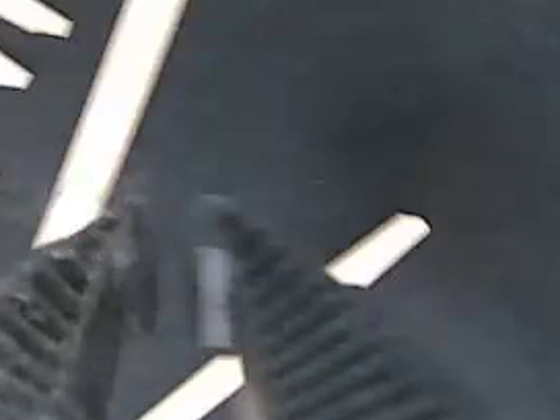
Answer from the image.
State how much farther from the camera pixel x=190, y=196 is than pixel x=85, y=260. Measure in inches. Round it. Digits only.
4

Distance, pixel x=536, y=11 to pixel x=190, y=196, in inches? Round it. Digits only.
4

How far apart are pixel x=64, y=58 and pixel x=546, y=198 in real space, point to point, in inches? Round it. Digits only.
5

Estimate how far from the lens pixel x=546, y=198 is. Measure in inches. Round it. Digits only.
9

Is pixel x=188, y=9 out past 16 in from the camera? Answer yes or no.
no

